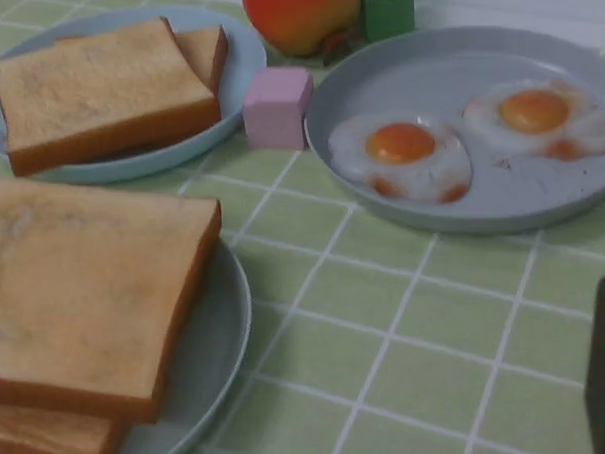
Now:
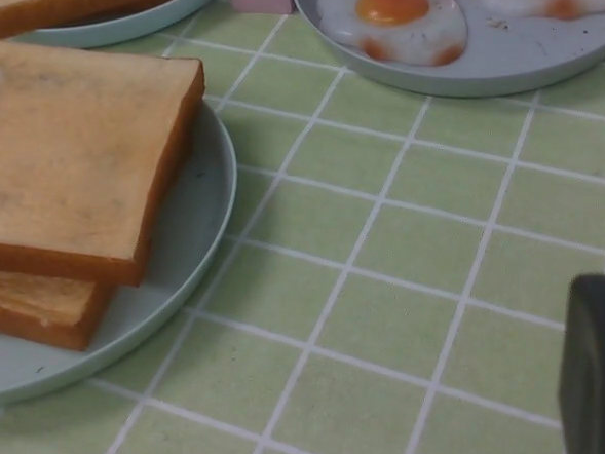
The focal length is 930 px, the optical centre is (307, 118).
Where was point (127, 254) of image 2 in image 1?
[145, 393]
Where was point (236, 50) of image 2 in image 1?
[251, 185]
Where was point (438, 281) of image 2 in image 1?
[446, 421]
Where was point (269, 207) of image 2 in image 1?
[282, 342]
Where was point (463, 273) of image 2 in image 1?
[471, 412]
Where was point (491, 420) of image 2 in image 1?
out of view
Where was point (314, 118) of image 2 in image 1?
[326, 253]
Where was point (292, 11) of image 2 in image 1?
[304, 148]
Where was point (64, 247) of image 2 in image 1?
[85, 384]
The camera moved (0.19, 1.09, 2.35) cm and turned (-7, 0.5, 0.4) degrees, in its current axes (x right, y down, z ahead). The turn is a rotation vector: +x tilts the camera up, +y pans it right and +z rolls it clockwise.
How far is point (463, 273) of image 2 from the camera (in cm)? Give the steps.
Same point in image 1: (471, 412)
Lens distortion: small
Without the rotation = (471, 412) rotated by (7, -0.5, -0.4) degrees = (459, 290)
Parallax in y = 290 - 273 = 17 px
Pixels from centre = 290 - 118 = 172 px
Depth = (focal length * move down - pixels from centre * move ahead) / parallax = (930 * 1.09 - 172 * 2.35) / 17 = (1013.7 - 404.2) / 17 = 609.5 / 17 = 35.9 cm
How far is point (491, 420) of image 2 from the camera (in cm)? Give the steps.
Same point in image 1: out of view, so can't triangulate
Depth by eye ≈ 31.8 cm
